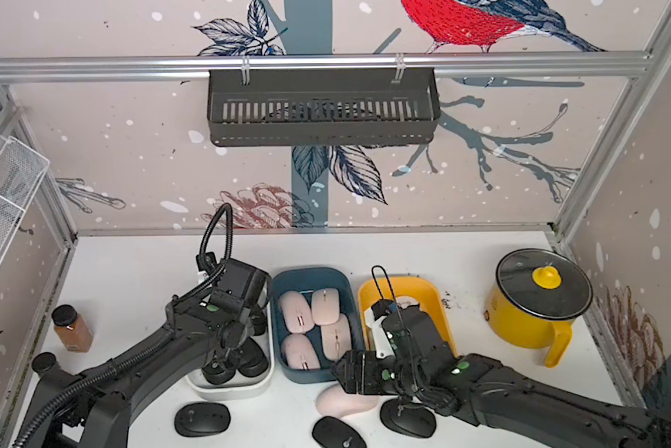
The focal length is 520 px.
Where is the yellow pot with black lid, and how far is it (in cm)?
(534, 302), 95.1 cm
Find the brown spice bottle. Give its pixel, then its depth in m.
(76, 332), 0.978 m
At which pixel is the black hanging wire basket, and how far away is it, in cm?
(298, 107), 106.9 cm
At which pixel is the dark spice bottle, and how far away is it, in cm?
(43, 364), 89.3 cm
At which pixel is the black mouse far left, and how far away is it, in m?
(192, 419), 0.904 m
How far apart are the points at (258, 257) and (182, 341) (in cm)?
65.5
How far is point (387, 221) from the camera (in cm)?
126.2
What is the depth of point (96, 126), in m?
1.07
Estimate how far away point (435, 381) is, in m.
0.65
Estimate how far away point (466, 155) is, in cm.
113.4
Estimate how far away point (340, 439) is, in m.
0.88
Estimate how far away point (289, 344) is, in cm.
100.7
